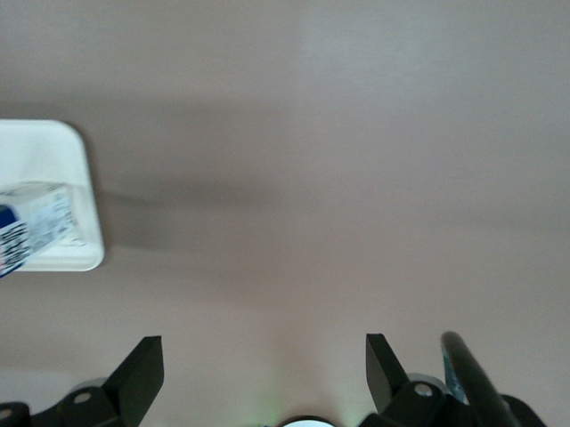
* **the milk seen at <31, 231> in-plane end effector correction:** 11.3 in to the left, 0.5 in up.
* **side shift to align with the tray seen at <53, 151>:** 11.5 in to the left.
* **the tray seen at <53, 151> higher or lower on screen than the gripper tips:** Higher.
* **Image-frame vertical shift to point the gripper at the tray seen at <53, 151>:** Up.
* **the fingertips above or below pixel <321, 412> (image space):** Above.
